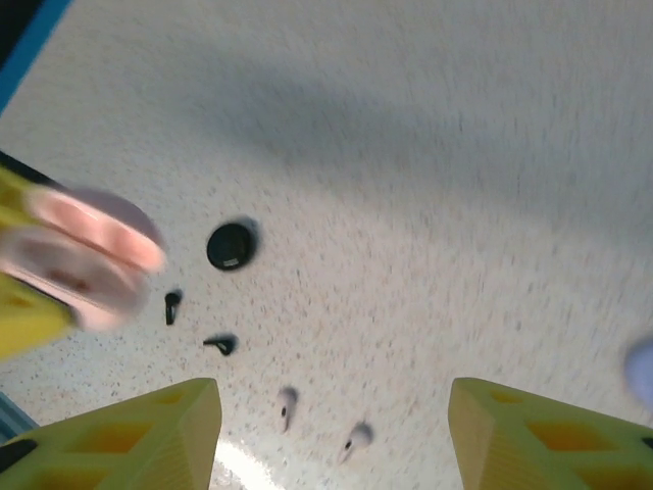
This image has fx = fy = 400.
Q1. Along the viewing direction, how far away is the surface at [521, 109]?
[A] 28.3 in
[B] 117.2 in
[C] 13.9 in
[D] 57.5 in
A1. C

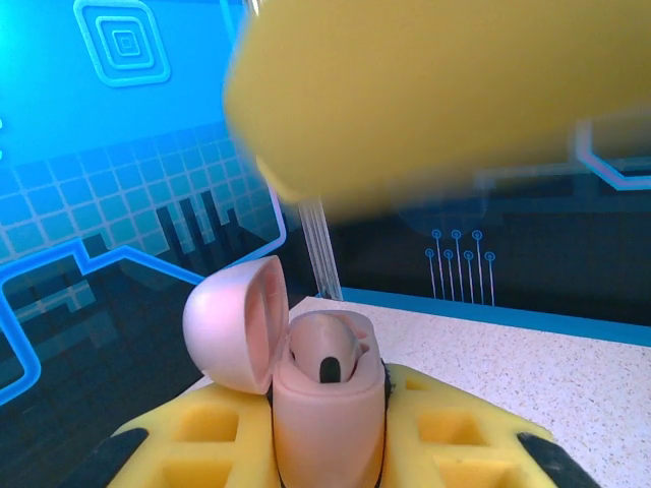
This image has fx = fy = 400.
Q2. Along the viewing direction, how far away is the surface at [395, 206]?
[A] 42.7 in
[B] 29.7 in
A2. B

